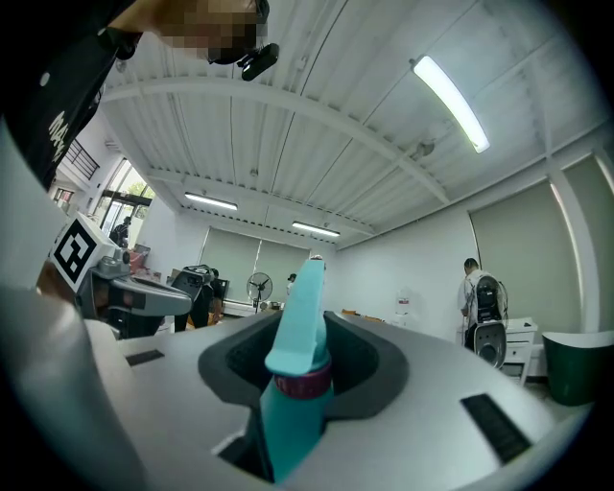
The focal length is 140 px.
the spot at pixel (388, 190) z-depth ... 216 cm
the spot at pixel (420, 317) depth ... 196 cm
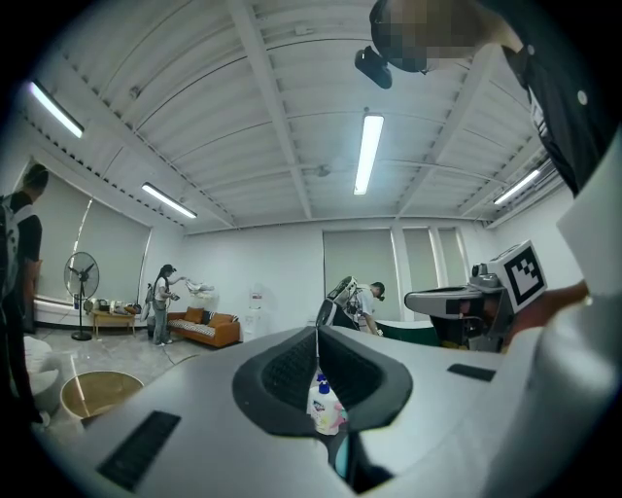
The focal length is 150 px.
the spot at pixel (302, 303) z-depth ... 267 cm
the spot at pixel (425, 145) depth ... 134 cm
